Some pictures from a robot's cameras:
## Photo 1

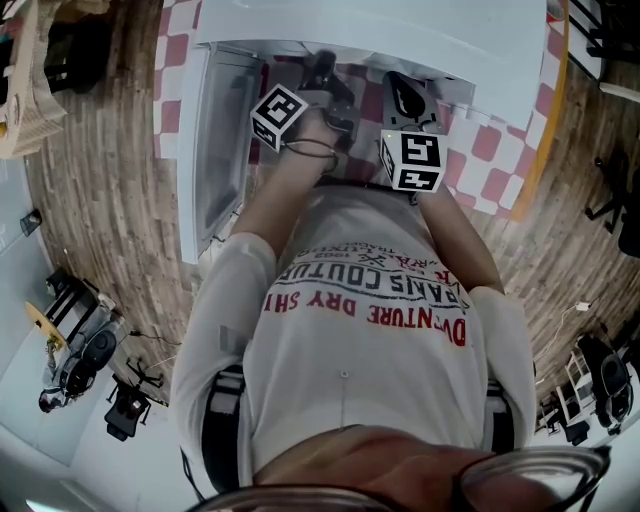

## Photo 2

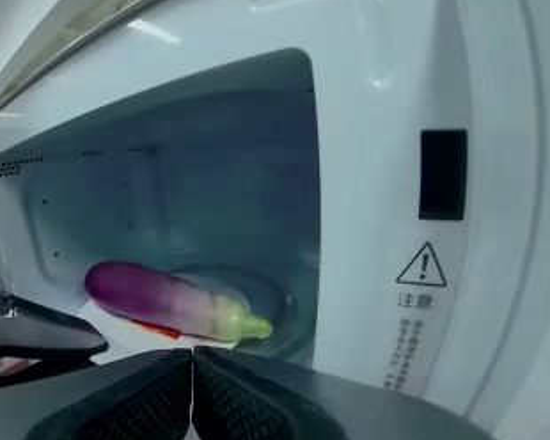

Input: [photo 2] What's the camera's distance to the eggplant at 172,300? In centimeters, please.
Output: 19.5 cm
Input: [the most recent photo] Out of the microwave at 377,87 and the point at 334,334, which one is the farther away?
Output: The point at 334,334
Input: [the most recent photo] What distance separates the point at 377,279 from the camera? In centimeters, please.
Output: 8.0 cm
